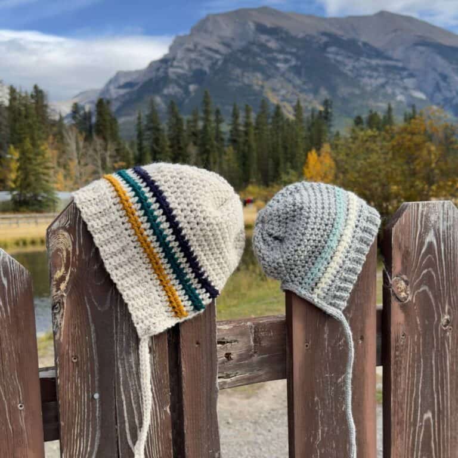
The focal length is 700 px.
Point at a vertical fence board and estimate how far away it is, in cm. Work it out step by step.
Location: (99, 353)
Endpoints: (63, 212), (124, 455)
Apparent size = √((124 − 63)² + (455 − 212)²) = 251 px
True size ≈ 30.6 cm
Distance from the camera = focal length × true size ÷ apparent size = 700 × 30.6 ÷ 251 = 85.3 cm
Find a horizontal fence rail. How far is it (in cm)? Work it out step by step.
Location: (233, 352)
Endpoints: (42, 405), (381, 319)
Apparent size = √((381 − 42)² + (405 − 319)²) = 350 px
True size ≈ 47.0 cm
Distance from the camera = focal length × true size ÷ apparent size = 700 × 47.0 ÷ 350 = 94.0 cm
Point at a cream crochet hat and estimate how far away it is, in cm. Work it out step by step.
Location: (164, 247)
Endpoints: (140, 457), (166, 163)
Apparent size = √((166 − 140)² + (457 − 163)²) = 295 px
True size ≈ 35.8 cm
Distance from the camera = focal length × true size ÷ apparent size = 700 × 35.8 ÷ 295 = 84.9 cm
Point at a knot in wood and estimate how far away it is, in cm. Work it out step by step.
Location: (401, 288)
Endpoints: (398, 276), (404, 302)
Apparent size = √((404 − 398)² + (302 − 276)²) = 27 px
True size ≈ 3.7 cm
Distance from the camera = focal length × true size ÷ apparent size = 700 × 3.7 ÷ 27 = 95.9 cm
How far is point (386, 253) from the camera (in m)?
0.973
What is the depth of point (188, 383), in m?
0.887
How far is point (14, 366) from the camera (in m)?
0.830
